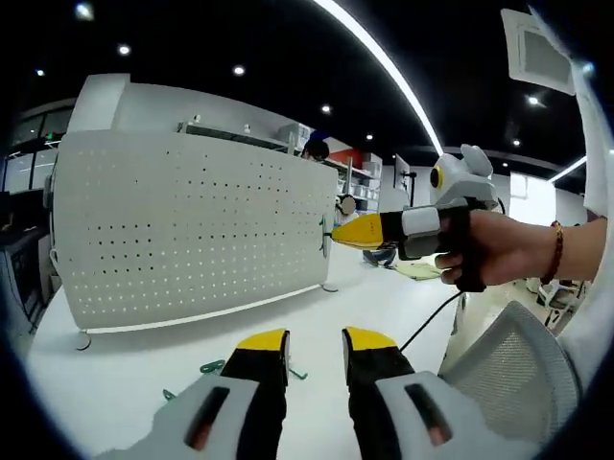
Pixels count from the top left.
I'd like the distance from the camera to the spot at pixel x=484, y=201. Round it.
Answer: It's roughly 15 cm from the lens.
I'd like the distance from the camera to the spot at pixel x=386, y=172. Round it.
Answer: It's roughly 522 cm from the lens.
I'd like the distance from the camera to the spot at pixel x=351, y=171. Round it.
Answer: It's roughly 395 cm from the lens.
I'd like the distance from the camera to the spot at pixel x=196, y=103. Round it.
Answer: It's roughly 202 cm from the lens.
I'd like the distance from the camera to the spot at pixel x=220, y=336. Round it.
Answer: It's roughly 32 cm from the lens.
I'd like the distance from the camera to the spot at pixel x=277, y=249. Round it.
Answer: It's roughly 49 cm from the lens.
